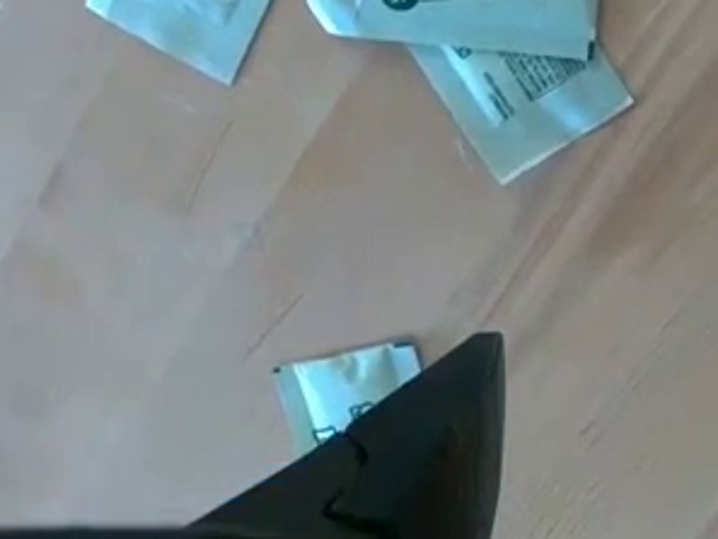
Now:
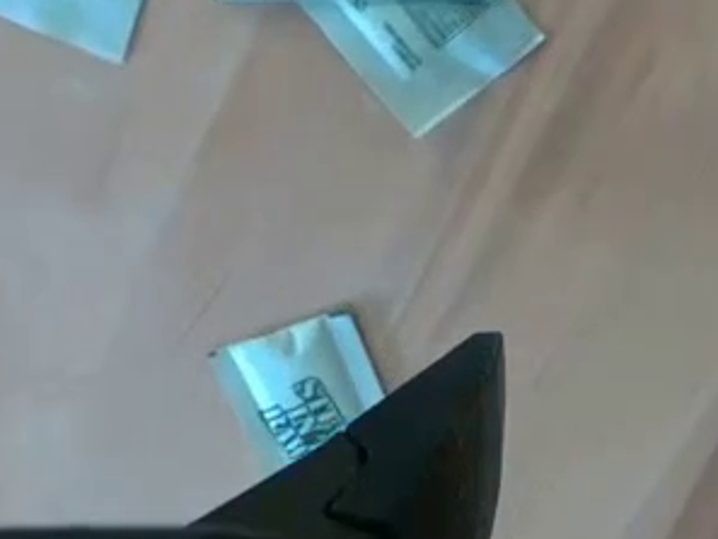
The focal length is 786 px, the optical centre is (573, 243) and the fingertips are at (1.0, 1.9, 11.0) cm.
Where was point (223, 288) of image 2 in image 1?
[294, 309]
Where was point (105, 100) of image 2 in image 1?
[209, 119]
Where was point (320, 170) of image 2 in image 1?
[404, 205]
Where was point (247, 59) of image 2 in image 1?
[350, 93]
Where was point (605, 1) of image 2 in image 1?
[696, 73]
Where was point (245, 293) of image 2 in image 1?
[315, 316]
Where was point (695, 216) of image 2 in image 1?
out of view
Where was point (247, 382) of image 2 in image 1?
[306, 401]
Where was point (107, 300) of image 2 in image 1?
[182, 310]
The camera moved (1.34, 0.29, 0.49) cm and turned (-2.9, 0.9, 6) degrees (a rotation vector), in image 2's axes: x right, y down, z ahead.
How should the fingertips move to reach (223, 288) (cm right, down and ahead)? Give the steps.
Match in image 1: (294, 309)
Lens distortion: small
Without the rotation = (294, 309) rotated by (2.9, -0.9, -6) degrees = (288, 299)
Parallax in x = 288 − 223 = 65 px
Pixels from centre = 288 − 573 = -285 px
Depth = (focal length × move right − pixels from centre × move ahead) / parallax = (786 × 1.34 − (-285) × 0.49) / 65 = (1053.24 − (-139.65)) / 65 = 1192.89 / 65 = 18.4 cm
Right of the camera = (x − centre x) × depth / focal length = (223 − 573) × 18.4 / 786 = -8.2 cm
Down from the camera = (y − centre y) × depth / focal length = (288 − 243) × 18.4 / 786 = 1.1 cm
From the fingertips = (right, down, depth) − fingertips = (-8.2, 1.1, 18.4) − (1.0, 1.9, 11.0) = (-9.2, -0.8, 7.4) cm
Between the fingers? no
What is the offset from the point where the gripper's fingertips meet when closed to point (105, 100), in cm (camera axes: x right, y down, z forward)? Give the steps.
Match in image 1: (209, 119)
Lens distortion: small
Without the rotation = (209, 119) rotated by (2.9, -0.9, -6) degrees = (178, 117)
Parallax in x = 178 − 105 = 73 px
Pixels from centre = 178 − 573 = -395 px
Depth = (focal length × move right − pixels from centre × move ahead) / parallax = (786 × 1.34 − (-395) × 0.49) / 73 = (1053.24 − (-193.55)) / 73 = 1246.79 / 73 = 17.1 cm
Right of the camera = (x − centre x) × depth / focal length = (105 − 573) × 17.1 / 786 = -10.2 cm
Down from the camera = (y − centre y) × depth / focal length = (100 − 243) × 17.1 / 786 = -3.1 cm
From the fingertips = (right, down, depth) − fingertips = (-10.2, -3.1, 17.1) − (1.0, 1.9, 11.0) = (-11.2, -5.0, 6.1) cm
Between the fingers? no
